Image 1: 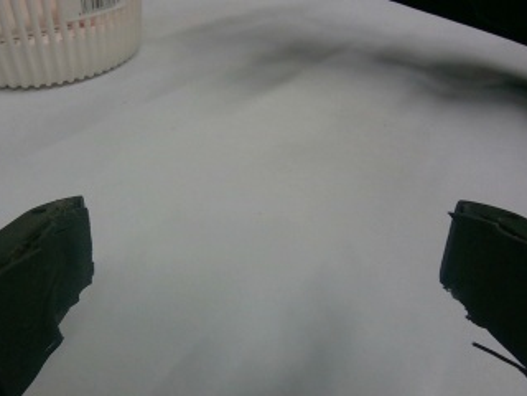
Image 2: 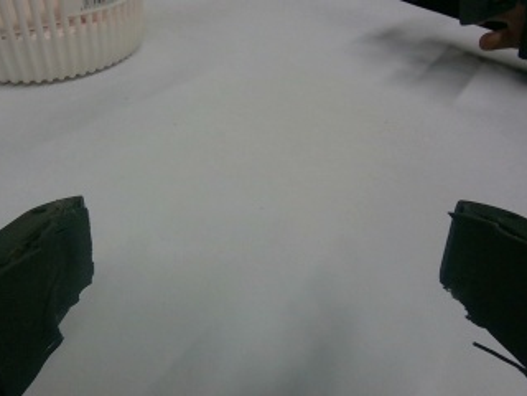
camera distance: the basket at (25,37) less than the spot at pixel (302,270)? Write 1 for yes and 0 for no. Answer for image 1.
0
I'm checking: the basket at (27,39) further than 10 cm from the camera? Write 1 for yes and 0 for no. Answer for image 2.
1
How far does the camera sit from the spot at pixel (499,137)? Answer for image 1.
29.8 cm
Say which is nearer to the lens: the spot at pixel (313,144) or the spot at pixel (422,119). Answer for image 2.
the spot at pixel (313,144)
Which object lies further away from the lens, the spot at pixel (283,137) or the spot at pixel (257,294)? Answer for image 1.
the spot at pixel (283,137)
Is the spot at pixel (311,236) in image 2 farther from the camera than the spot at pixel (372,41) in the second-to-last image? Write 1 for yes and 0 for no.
0
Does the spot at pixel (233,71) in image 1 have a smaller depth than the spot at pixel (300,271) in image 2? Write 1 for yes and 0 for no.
0
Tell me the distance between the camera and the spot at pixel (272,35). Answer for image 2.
35.5 cm
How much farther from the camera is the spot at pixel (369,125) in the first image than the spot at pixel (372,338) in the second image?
12.3 cm
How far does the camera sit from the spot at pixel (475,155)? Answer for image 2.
26.8 cm
